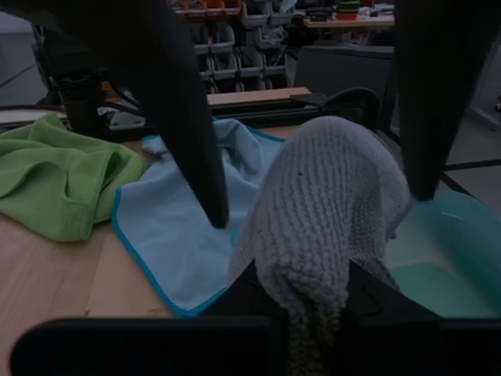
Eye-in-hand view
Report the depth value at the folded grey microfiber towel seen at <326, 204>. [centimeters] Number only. 8.7
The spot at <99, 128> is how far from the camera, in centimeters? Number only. 48.3
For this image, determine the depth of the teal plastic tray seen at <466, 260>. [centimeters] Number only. 25.9
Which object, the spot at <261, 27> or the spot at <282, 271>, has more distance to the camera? spot at <261, 27>
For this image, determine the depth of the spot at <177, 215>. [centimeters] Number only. 34.1
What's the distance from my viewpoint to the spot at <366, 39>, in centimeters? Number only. 211.8
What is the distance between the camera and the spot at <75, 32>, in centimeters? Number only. 8.3
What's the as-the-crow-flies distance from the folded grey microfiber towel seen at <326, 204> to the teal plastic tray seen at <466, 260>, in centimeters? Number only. 23.5
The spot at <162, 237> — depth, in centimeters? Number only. 31.6
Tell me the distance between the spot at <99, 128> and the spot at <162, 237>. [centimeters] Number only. 25.0
